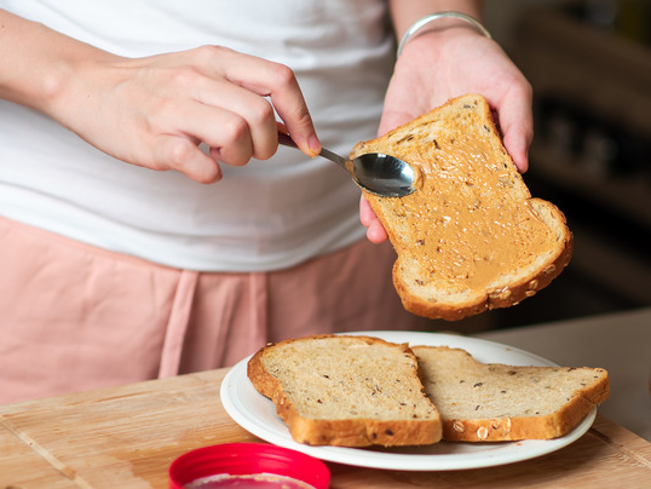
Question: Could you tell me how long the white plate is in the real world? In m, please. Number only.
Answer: 0.191

